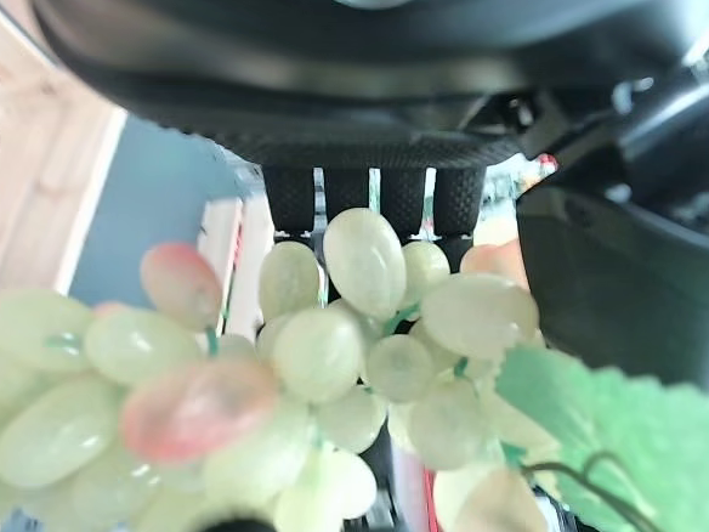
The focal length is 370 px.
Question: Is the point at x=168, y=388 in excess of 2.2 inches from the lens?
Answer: Yes.

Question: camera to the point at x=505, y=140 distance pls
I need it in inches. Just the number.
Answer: 2.7

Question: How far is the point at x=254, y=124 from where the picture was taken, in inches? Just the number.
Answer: 2.3

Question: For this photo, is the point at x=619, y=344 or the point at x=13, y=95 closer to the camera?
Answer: point at x=619, y=344

